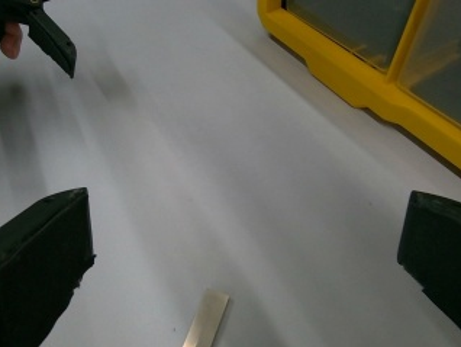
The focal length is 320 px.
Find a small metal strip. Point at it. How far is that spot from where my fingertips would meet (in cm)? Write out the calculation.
Where the fingertips would meet: pixel (237, 192), depth ≈ 11.2 cm
Small metal strip: pixel (213, 302), depth ≈ 15.6 cm
Forward = object depth - fingertip depth = 15.6 - 11.2 = 4.4 cm
Right of the fingertips ≈ -0.8 cm
Down from the fingertips ≈ 5.7 cm
Distance = √(forward² + right² + down²) = √(4.4² + (-0.8)² + 5.7²) = 7.2 cm
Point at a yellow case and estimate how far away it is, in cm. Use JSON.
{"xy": [366, 84], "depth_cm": 20.5}
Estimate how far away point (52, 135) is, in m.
0.246
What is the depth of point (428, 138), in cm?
18.5
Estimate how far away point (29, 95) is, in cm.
28.1
